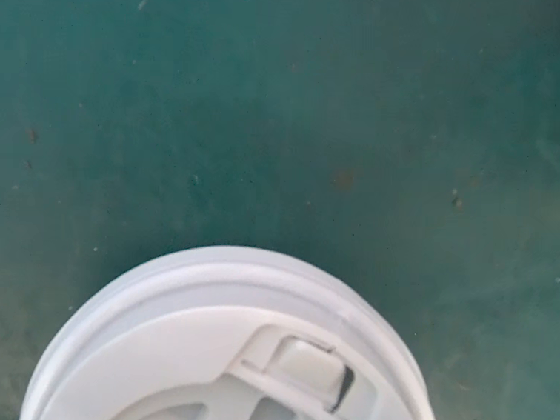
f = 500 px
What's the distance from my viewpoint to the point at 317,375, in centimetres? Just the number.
9.2
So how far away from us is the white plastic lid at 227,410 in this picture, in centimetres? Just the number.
9.2
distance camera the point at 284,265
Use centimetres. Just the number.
10.1
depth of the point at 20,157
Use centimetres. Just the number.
10.4
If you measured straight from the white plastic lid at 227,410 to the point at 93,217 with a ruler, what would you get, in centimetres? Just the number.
4.7
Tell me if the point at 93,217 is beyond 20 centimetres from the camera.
no
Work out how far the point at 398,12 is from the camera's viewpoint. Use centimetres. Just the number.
11.1
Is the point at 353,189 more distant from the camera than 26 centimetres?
no
